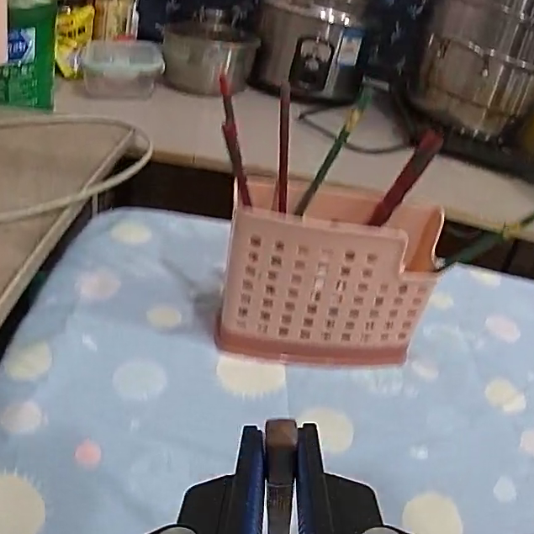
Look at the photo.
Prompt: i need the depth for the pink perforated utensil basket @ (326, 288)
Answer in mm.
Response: Approx. 433 millimeters

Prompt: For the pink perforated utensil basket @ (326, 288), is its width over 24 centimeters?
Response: No

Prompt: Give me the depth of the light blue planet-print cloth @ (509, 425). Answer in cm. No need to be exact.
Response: Approx. 46 centimeters

